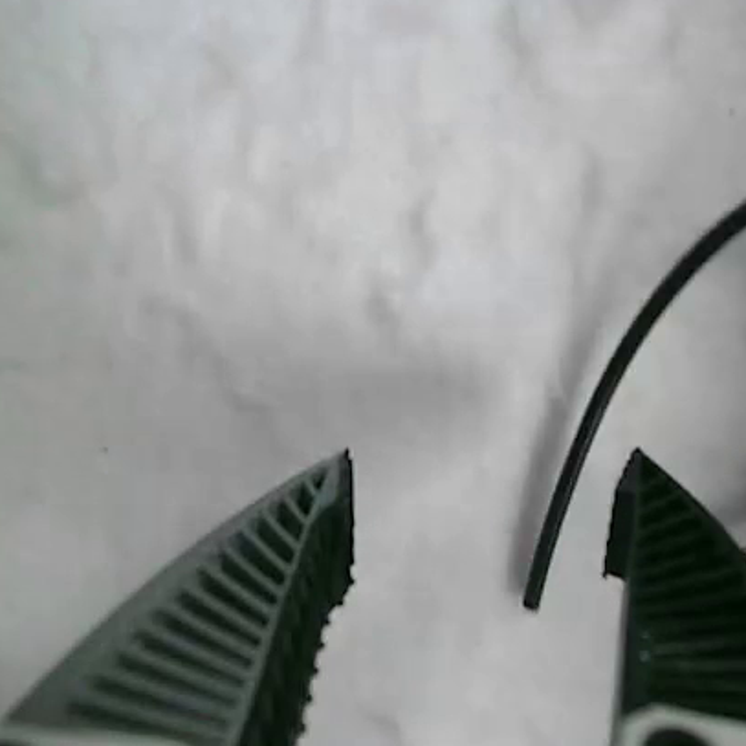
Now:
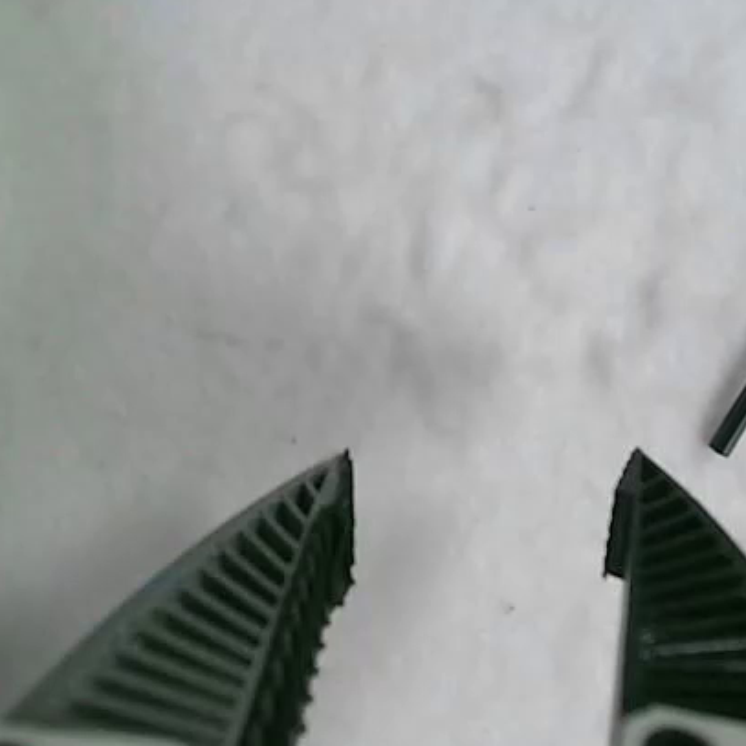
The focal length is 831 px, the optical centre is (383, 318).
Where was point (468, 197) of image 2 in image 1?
[219, 169]
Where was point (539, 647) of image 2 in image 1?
[387, 592]
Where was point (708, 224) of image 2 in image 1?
[458, 142]
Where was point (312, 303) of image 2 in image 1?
[94, 310]
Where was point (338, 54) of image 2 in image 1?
[58, 55]
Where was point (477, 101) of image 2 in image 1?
[206, 71]
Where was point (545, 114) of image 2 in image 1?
[275, 68]
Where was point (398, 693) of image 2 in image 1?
hidden
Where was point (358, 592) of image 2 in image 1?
hidden
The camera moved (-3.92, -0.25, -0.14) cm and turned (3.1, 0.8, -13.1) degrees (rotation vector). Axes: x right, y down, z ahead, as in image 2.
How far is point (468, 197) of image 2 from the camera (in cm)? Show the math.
Match in image 1: (219, 169)
Lens distortion: small
With the camera's turn undone = (219, 169) rotated by (-3.1, -0.8, 13.1) degrees = (241, 180)
Disparity in x = 241 - 468 = -227 px
Pixels from centre = 241 - 383 = -142 px
Depth = (focal length * move right - pixels from centre * move ahead) / disparity = (831 * (-3.92) - (-142) * (-0.14)) / (-227) = (-3257.52 - 19.88) / (-227) = -3277.4 / (-227) = 14.4 cm
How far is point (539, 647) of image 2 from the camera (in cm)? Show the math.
Match in image 1: (387, 592)
Lens distortion: small
With the camera's turn undone = (387, 592) rotated by (-3.1, -0.8, 13.1) degrees = (307, 635)
Disparity in x = 307 - 539 = -232 px
Pixels from centre = 307 - 383 = -76 px
Depth = (focal length * move right - pixels from centre * move ahead) / disparity = (831 * (-3.92) - (-76) * (-0.14)) / (-232) = (-3257.52 - 10.64) / (-232) = -3268.16 / (-232) = 14.1 cm
